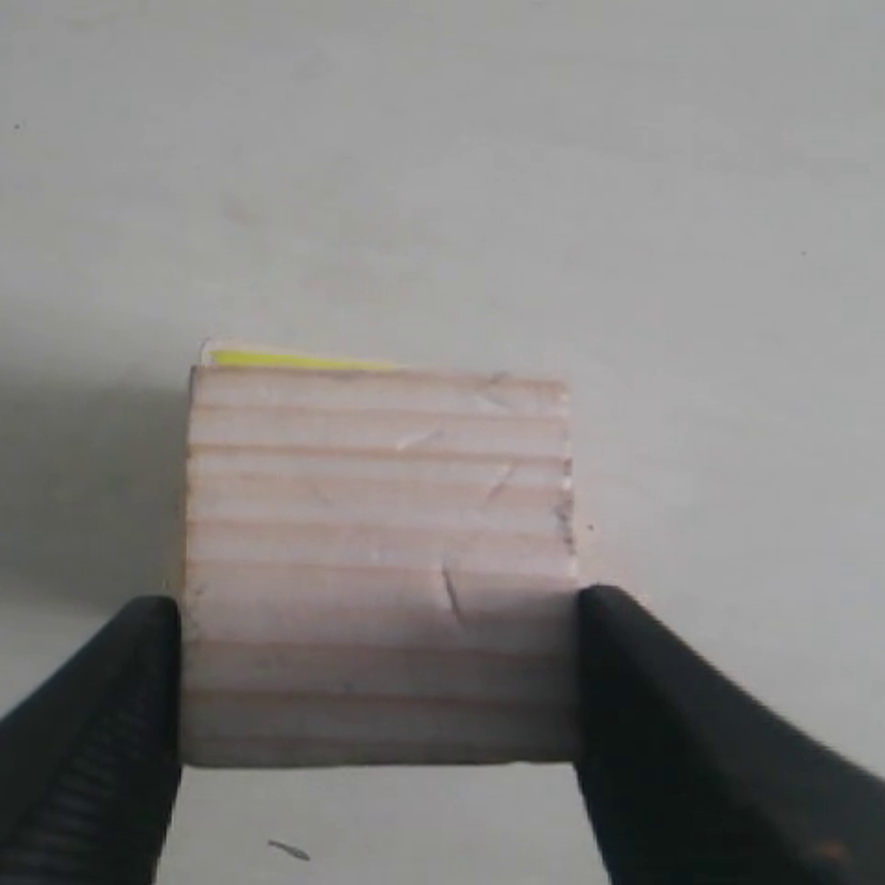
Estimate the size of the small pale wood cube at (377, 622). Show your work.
Actual size ≈ 4.5 cm
Edge pixels: (377, 372), (377, 762)
Size in the image = 762 - 372 = 390 px
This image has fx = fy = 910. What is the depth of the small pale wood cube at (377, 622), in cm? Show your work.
Distance from the camera = focal length × actual size / size in the image = 910 × 4.5 / 390 = 10.5 cm
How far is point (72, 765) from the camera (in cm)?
8.0
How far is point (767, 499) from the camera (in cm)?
31.4
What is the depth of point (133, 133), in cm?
32.2
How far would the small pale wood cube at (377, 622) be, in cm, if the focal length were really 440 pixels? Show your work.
Distance from the camera = focal length × actual size / size in the image = 440 × 4.5 / 390 = 5.1 cm
